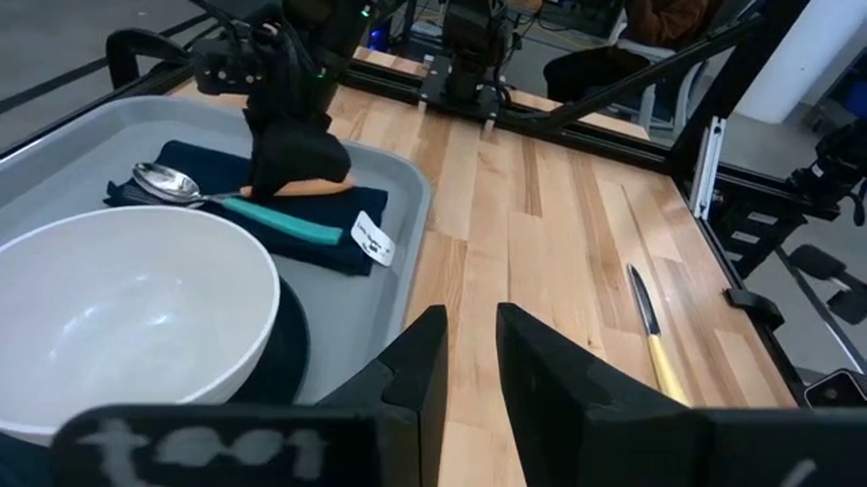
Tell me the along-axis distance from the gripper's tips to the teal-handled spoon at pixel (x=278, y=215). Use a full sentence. The axial distance from the jaws to the teal-handled spoon at pixel (x=278, y=215) is 275 mm.
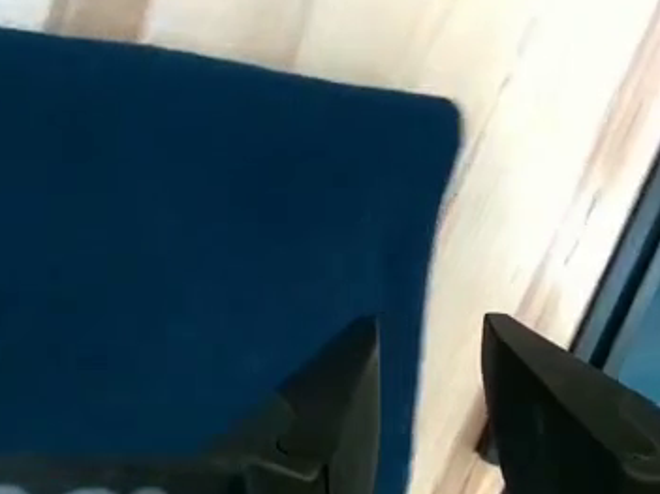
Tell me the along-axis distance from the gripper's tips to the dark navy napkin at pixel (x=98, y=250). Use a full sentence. The axial distance from the jaws to the dark navy napkin at pixel (x=98, y=250) is 14 mm.
